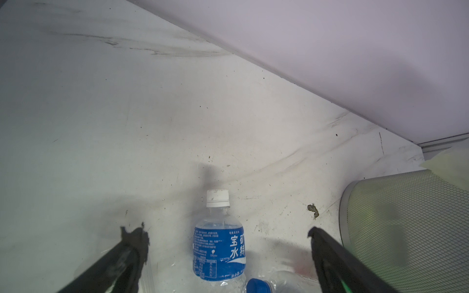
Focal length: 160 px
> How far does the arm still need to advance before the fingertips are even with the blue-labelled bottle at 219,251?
0.048 metres forward.
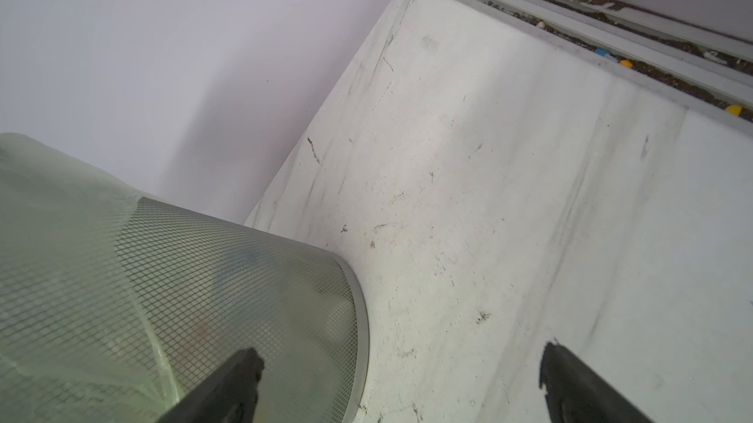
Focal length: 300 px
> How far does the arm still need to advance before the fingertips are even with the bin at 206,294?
0.095 metres forward.
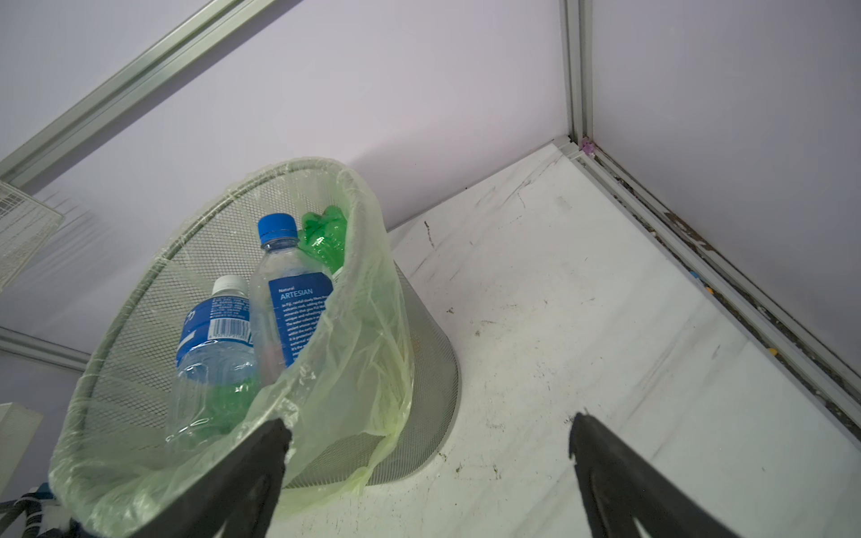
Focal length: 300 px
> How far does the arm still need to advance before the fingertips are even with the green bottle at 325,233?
0.222 metres forward.
